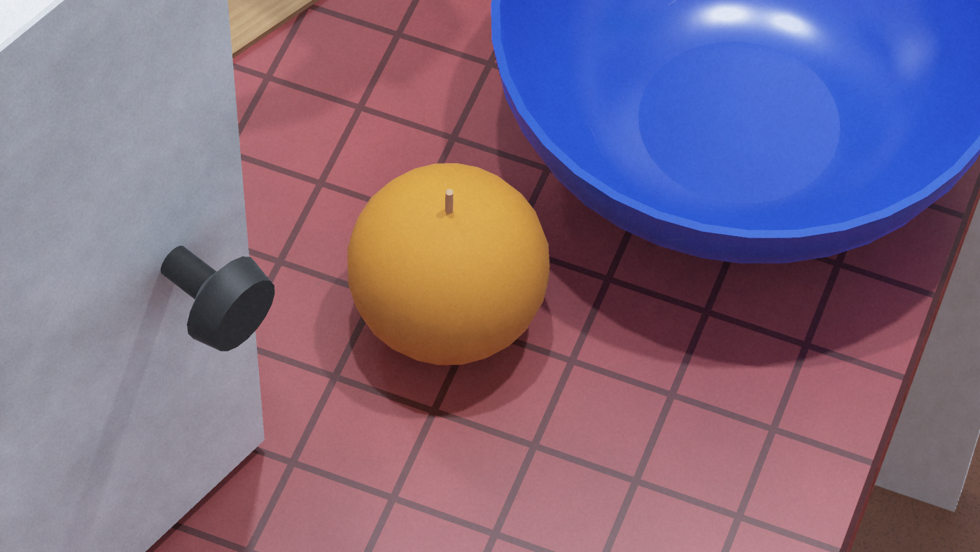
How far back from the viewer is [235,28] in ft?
3.484

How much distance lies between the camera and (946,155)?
1005mm

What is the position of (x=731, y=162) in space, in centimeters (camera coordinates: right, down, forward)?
(8.3, -3.9, 103.2)

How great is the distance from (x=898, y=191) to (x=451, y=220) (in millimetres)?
163

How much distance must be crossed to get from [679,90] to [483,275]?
0.141 meters

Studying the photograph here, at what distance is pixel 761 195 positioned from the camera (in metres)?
1.024

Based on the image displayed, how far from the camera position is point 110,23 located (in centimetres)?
73.8

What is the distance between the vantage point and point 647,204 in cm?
101.6

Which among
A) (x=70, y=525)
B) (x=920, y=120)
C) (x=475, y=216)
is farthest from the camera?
(x=920, y=120)

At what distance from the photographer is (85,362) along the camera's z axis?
0.833 m

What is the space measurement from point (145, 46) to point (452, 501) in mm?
252

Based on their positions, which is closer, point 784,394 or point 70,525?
point 70,525

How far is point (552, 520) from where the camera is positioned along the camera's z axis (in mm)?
957

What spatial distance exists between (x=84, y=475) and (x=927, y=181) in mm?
308

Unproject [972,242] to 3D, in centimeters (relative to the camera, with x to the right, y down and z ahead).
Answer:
(29.0, -2.0, 179.6)

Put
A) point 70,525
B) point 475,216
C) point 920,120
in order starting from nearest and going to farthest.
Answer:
point 70,525
point 475,216
point 920,120

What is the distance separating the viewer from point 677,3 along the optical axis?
3.492 ft

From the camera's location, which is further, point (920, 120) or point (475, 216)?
point (920, 120)

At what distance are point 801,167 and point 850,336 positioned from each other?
68mm

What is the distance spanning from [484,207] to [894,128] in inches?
6.59

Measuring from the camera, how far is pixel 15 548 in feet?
2.841

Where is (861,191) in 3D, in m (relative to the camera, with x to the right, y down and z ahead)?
(0.127, -0.029, 1.021)

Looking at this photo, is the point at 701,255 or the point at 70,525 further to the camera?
the point at 701,255
